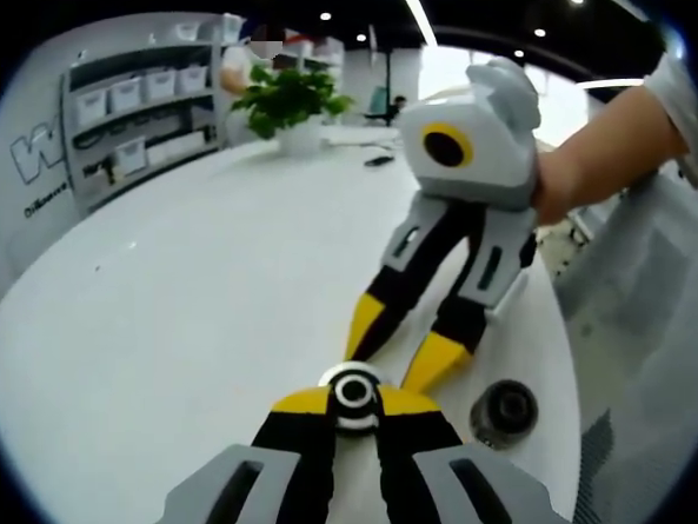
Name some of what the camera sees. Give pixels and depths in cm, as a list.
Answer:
- wheel [356,393]: 11.8 cm

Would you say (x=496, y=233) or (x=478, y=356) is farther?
(x=478, y=356)

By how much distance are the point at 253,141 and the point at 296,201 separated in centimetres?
107.6

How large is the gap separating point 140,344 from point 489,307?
0.257m

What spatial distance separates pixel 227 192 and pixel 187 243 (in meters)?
0.202

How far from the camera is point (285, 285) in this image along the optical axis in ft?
0.715

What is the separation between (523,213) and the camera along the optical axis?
0.114m

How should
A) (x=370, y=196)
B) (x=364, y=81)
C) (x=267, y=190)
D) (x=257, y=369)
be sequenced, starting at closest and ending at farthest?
1. (x=257, y=369)
2. (x=370, y=196)
3. (x=267, y=190)
4. (x=364, y=81)

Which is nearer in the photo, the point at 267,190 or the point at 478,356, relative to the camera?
the point at 478,356

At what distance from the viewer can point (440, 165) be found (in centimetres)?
12.4

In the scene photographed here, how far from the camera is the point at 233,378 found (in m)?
0.139

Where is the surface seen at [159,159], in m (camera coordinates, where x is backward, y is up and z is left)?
(-1.655, 0.955, 1.721)

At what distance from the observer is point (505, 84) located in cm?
8.1

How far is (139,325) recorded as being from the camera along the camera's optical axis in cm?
16.8

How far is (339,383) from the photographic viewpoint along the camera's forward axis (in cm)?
12.1

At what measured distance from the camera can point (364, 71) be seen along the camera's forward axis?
3.850m

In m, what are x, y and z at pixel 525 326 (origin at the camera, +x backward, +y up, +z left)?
(-0.170, -0.054, -0.151)

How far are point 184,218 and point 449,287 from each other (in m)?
0.419
